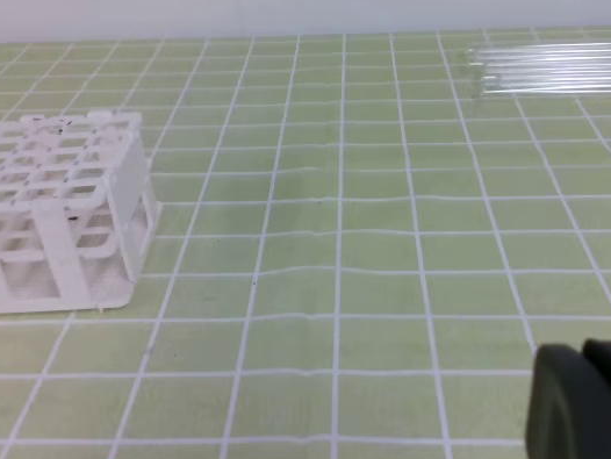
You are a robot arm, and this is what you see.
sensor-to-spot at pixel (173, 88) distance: 63.5 cm
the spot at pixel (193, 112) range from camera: 59.1 cm
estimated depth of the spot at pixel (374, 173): 49.1 cm
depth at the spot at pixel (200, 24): 74.9 cm
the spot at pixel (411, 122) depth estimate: 55.8 cm
